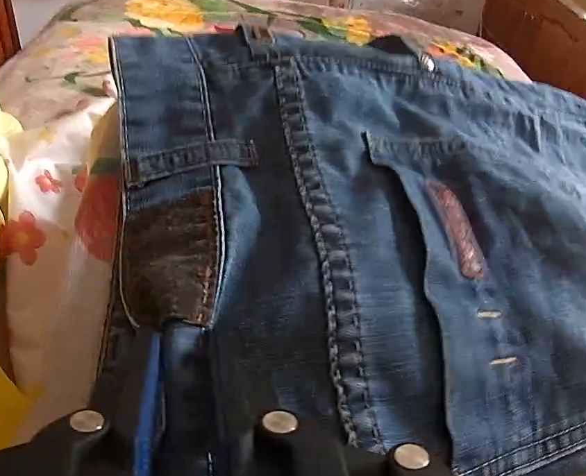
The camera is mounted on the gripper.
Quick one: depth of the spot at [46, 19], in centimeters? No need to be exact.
around 155 centimeters
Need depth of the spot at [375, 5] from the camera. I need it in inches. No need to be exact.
around 70 inches
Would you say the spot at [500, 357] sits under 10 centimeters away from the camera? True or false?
false
